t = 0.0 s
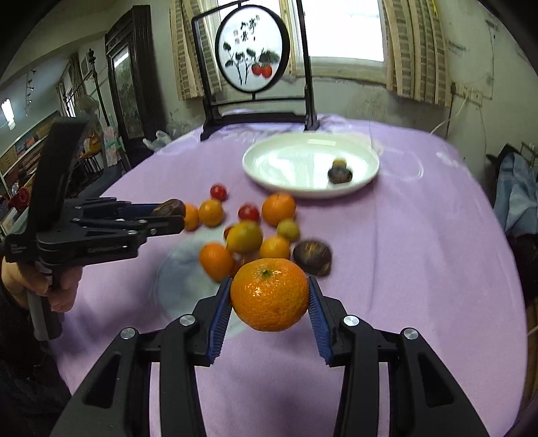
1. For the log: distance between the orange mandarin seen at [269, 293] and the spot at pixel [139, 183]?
Approximately 0.500 m.
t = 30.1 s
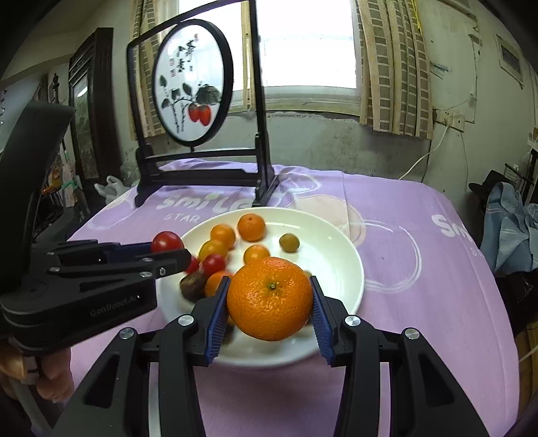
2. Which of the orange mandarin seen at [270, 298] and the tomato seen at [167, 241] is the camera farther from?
The tomato.
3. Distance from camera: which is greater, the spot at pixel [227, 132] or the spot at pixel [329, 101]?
The spot at pixel [227, 132].
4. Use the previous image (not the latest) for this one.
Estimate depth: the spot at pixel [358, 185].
Approximately 0.279 m.
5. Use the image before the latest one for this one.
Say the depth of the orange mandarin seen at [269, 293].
Approximately 0.096 m.
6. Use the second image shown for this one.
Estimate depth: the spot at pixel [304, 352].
Approximately 0.154 m.
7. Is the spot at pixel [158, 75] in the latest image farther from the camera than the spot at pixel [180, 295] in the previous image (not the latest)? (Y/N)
Y.
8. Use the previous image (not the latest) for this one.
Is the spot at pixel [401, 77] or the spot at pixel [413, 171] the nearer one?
The spot at pixel [413, 171].
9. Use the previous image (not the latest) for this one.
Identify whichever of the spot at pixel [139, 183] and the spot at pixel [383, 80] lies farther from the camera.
The spot at pixel [383, 80].
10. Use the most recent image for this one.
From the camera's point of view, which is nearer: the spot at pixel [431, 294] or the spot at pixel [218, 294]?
The spot at pixel [218, 294].
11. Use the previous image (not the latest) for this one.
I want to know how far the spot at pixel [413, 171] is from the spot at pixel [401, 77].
Approximately 0.623 m.
